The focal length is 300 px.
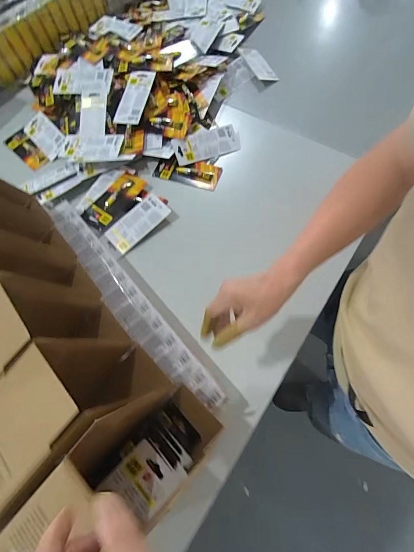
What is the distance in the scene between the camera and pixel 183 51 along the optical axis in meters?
0.776

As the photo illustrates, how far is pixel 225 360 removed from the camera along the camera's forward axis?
53.3 cm

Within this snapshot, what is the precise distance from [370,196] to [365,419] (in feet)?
0.913

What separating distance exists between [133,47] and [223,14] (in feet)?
1.019

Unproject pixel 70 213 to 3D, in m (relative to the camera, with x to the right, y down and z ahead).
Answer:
(-0.281, -0.133, 0.620)

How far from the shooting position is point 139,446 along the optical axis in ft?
1.289

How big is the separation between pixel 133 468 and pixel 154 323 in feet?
0.681

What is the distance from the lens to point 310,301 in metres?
0.544

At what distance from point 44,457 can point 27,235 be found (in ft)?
1.072

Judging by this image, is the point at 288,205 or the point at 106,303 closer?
the point at 106,303

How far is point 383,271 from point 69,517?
0.365 m

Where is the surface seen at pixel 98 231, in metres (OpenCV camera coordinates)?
(-0.229, -0.099, 0.639)

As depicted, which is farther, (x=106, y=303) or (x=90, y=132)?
(x=90, y=132)

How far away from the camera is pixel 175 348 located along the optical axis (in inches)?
19.79

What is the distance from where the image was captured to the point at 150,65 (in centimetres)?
74.0

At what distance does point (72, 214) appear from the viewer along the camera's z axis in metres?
0.618

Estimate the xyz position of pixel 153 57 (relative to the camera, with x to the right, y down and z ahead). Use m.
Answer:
(-0.138, -0.571, 0.752)

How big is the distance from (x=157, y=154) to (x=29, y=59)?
0.556m

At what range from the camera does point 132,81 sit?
722mm

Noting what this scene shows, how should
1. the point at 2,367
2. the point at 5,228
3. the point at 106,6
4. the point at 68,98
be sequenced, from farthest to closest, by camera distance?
the point at 106,6 → the point at 68,98 → the point at 5,228 → the point at 2,367

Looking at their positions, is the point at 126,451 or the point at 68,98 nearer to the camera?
the point at 126,451

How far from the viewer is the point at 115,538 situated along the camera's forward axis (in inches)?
8.08

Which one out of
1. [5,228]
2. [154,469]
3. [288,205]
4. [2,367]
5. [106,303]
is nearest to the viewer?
[2,367]
